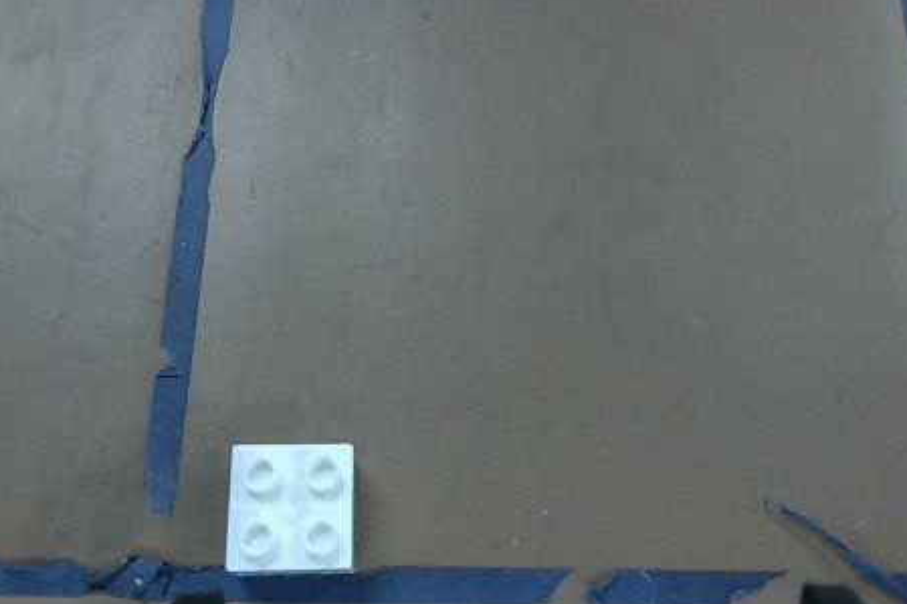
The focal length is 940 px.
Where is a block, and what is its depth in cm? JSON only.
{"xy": [287, 487], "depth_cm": 24.1}
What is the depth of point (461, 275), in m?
0.285
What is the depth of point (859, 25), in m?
0.321
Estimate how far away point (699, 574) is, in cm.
25.7
